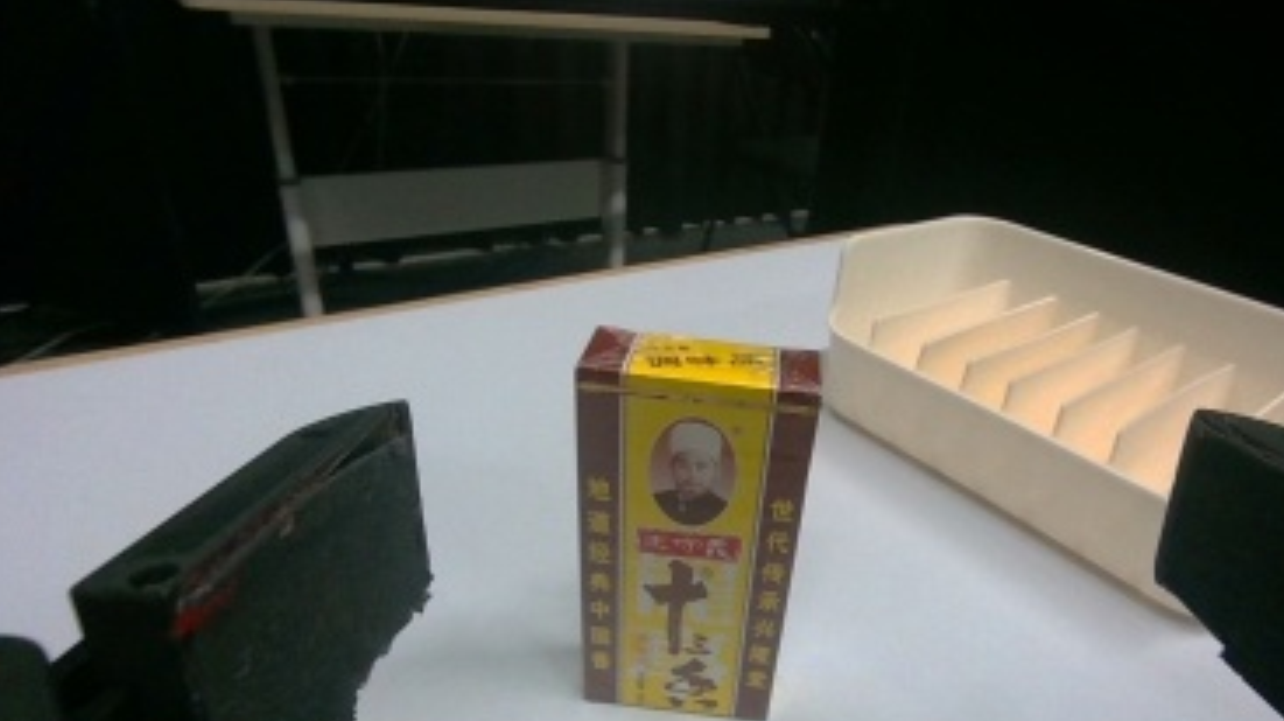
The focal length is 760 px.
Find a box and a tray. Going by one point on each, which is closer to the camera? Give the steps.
Box: pixel (697, 407), depth ≈ 18.6 cm
Tray: pixel (1026, 358), depth ≈ 38.3 cm
Comparison: 18.6 < 38.3
Closer: box
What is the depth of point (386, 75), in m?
1.868
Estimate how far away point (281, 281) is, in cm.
188.8
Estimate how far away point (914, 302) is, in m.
0.442
